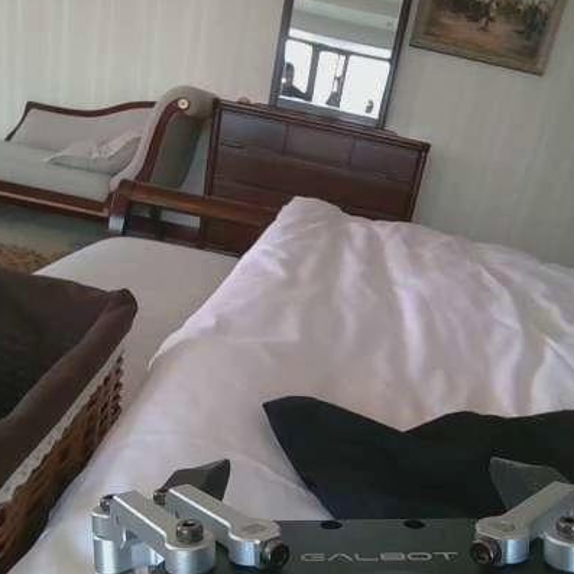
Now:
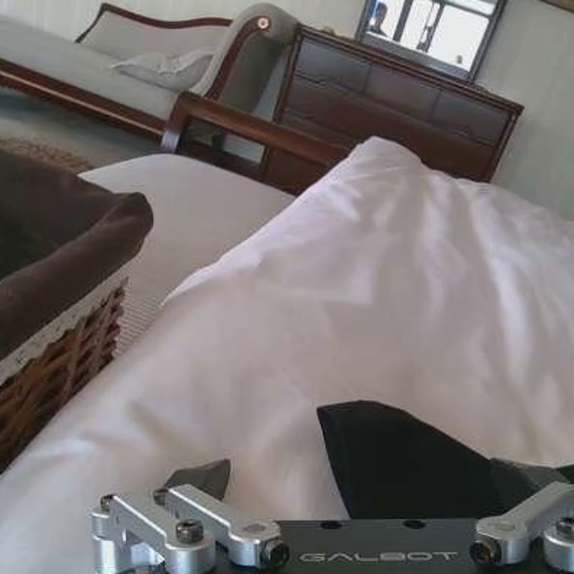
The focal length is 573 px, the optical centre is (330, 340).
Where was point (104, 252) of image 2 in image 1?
[112, 332]
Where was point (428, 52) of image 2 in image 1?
[340, 103]
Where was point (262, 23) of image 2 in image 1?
[182, 104]
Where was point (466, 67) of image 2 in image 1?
[374, 114]
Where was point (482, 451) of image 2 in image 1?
[382, 424]
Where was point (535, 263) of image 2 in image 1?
[435, 288]
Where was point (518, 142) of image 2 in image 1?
[432, 175]
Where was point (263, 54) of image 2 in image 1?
[187, 129]
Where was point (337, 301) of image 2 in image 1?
[273, 341]
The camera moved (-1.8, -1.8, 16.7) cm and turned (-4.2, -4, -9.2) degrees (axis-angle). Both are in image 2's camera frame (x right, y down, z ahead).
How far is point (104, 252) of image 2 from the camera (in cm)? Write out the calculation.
Match in image 1: (112, 332)
Lens distortion: small
With the camera's turn undone = (112, 332) rotated by (4.2, 4, 9.2) degrees = (163, 260)
Parallax in x = 163 − 104 = 59 px
Pixels from centre = 163 − 330 = -167 px
Depth = (focal length × move right − pixels from centre × move ahead) / parallax = (573 × (-1.8) − (-167) × 16.7) / 59 = (-1031.4 − (-2788.9)) / 59 = 1757.5 / 59 = 29.8 cm
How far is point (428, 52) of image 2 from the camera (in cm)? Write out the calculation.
Match in image 1: (340, 103)
Lens distortion: small
With the camera's turn undone = (340, 103) rotated by (4.2, 4, 9.2) degrees = (424, 59)
Parallax in y = 59 − 52 = 7 px, too small to triangulate
Depth by eye ≈ 302.6 cm
